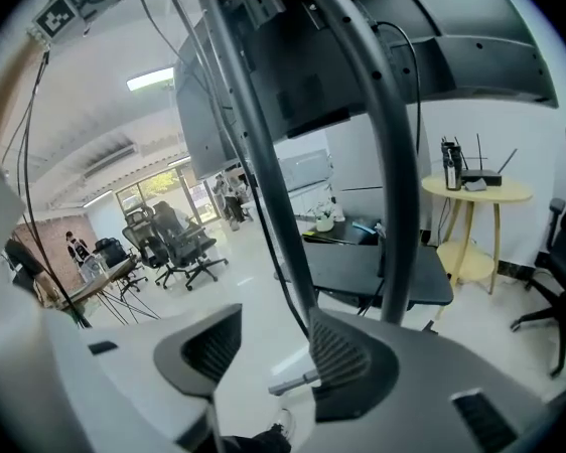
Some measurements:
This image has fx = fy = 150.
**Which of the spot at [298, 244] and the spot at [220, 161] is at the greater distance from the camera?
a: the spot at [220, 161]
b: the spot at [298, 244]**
a

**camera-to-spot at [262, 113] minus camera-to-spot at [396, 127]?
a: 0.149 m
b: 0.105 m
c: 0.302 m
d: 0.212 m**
b

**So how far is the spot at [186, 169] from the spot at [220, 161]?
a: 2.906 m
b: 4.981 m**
b

